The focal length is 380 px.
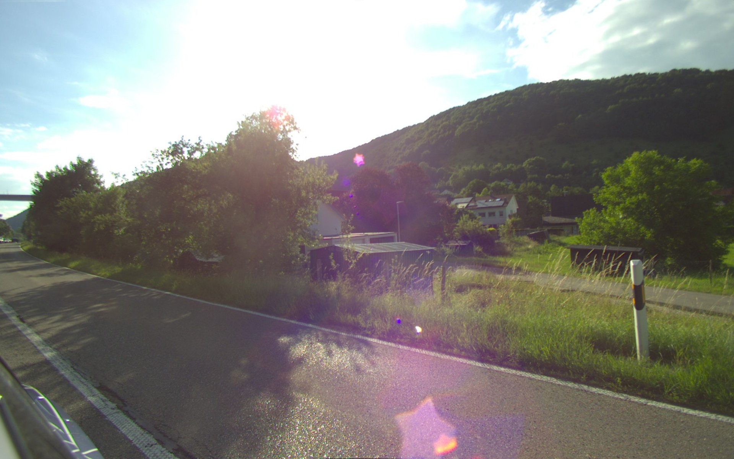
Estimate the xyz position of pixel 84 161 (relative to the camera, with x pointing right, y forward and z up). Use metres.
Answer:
(-27.42, 37.78, 6.37)

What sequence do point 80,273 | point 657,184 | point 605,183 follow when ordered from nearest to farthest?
point 80,273 < point 657,184 < point 605,183

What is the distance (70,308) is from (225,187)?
495 cm

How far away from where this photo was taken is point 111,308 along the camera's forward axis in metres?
7.77

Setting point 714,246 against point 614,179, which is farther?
point 614,179

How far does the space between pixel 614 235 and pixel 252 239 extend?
97.5 ft

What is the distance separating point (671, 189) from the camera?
26049mm

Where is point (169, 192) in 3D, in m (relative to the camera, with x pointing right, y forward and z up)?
(-8.52, 16.91, 1.55)

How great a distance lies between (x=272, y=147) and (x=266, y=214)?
196 cm

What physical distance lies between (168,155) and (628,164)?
32.1 meters

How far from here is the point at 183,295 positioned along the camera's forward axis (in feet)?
30.6

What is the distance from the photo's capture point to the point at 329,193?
12614mm

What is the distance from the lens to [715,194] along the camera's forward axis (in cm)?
2804

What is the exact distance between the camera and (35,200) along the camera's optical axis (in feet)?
115

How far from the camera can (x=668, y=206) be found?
2667 centimetres

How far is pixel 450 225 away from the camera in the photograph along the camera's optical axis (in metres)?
42.4

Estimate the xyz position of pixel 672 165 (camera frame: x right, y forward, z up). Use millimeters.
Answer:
(22895, 28043, 4524)

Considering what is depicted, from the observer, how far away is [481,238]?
148ft

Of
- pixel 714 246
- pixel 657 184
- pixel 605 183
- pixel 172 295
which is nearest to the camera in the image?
pixel 172 295

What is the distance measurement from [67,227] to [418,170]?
31.8 metres

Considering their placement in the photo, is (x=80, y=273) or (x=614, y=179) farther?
(x=614, y=179)

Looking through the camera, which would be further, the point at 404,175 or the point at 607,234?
the point at 404,175

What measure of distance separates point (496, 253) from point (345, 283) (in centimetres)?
3634
